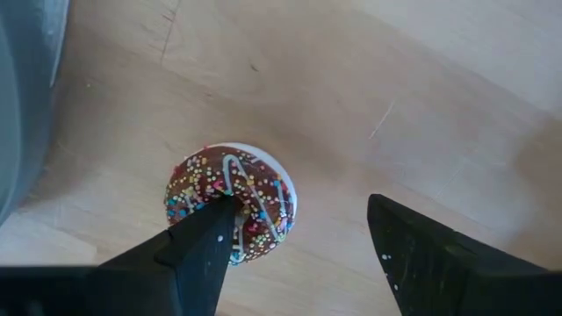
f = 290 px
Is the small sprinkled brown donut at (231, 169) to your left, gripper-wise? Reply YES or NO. YES
